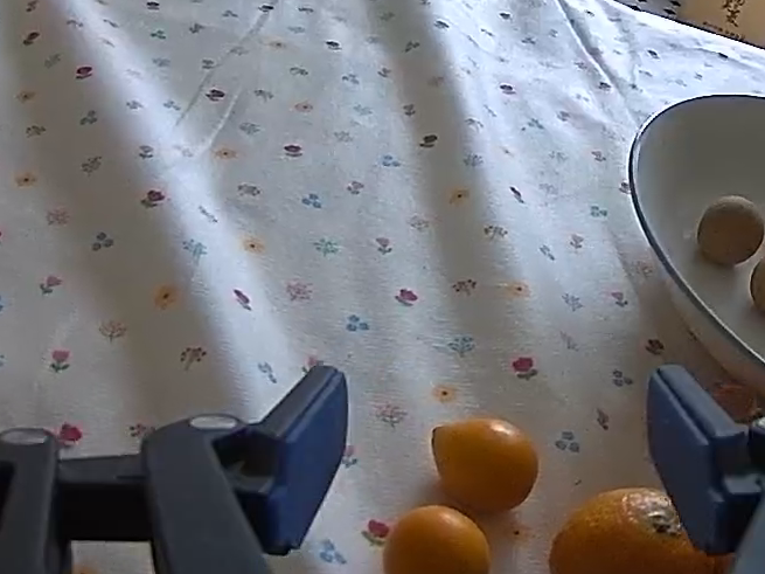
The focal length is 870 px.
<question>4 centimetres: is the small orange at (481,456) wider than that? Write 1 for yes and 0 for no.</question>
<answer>0</answer>
